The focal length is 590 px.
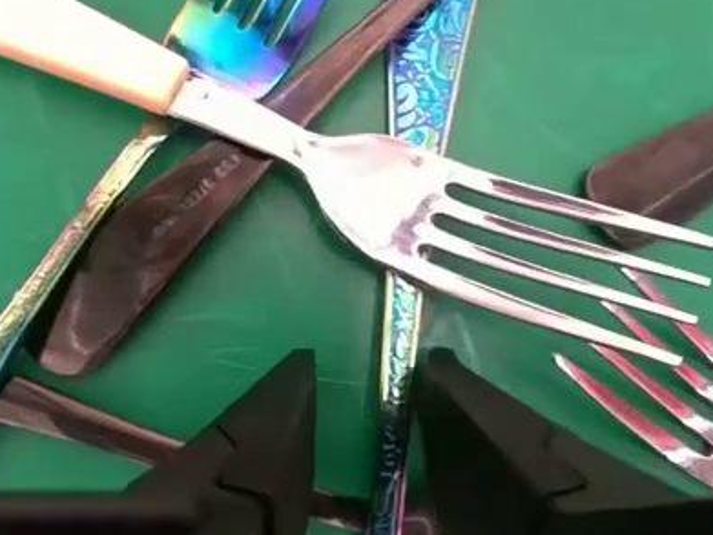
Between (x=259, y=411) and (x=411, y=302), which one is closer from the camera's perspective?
(x=259, y=411)

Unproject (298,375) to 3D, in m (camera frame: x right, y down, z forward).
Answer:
(-0.009, 0.017, 0.091)

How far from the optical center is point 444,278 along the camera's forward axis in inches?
4.42

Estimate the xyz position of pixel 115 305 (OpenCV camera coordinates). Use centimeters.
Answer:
(-4.4, 0.7, 10.5)

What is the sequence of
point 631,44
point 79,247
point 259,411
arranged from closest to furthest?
point 259,411
point 79,247
point 631,44

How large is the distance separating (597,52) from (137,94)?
95 millimetres

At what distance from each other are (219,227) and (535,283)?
0.06 metres

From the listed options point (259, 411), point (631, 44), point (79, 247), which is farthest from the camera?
point (631, 44)

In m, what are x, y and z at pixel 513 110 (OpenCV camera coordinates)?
(0.032, -0.032, 0.125)

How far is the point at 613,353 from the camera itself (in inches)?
4.69

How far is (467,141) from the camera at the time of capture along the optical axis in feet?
0.40

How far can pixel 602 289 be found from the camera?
119 mm

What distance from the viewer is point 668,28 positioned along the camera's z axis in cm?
13.2

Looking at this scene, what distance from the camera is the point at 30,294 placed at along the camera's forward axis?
0.338 ft

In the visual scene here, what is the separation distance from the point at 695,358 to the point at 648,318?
12mm

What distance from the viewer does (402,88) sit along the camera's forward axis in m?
0.12

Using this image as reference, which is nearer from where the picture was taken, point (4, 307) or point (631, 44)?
point (4, 307)

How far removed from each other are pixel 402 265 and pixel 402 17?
0.158 feet

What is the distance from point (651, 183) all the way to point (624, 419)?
0.05 metres

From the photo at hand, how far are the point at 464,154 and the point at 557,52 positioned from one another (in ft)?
0.10

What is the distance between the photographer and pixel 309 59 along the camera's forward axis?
117 millimetres

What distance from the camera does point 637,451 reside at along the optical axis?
4.61 inches

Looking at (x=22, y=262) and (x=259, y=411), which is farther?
(x=22, y=262)
